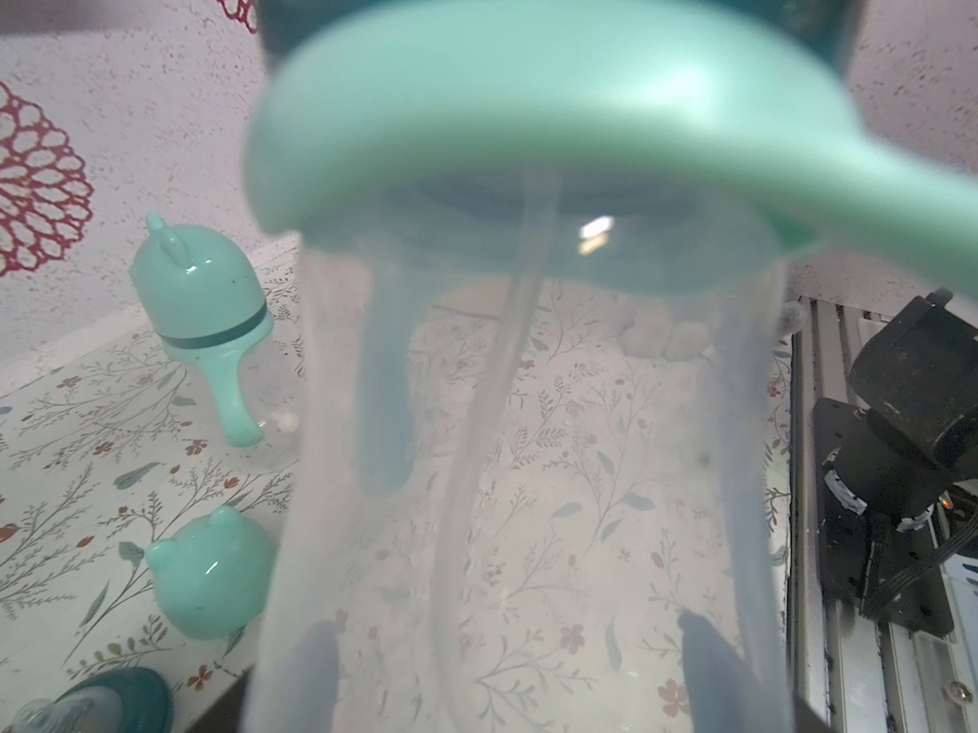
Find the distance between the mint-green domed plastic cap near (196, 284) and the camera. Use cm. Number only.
26.1
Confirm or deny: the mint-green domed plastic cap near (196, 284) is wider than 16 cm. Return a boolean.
False
